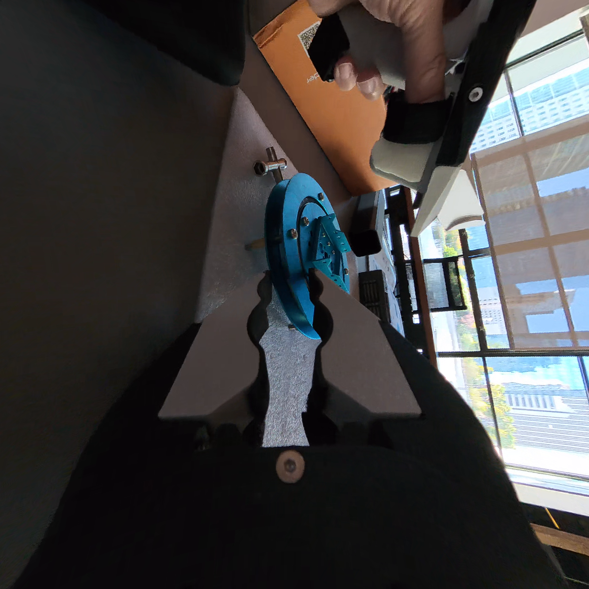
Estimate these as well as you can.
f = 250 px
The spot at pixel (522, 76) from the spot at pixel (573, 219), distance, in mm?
2015
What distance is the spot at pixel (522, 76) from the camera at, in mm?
3145
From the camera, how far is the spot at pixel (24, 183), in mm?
76
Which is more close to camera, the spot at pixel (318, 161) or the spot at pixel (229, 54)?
spot at pixel (229, 54)
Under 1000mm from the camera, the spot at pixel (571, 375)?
no
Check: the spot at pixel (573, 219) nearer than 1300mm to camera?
no
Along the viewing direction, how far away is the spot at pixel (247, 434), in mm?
134
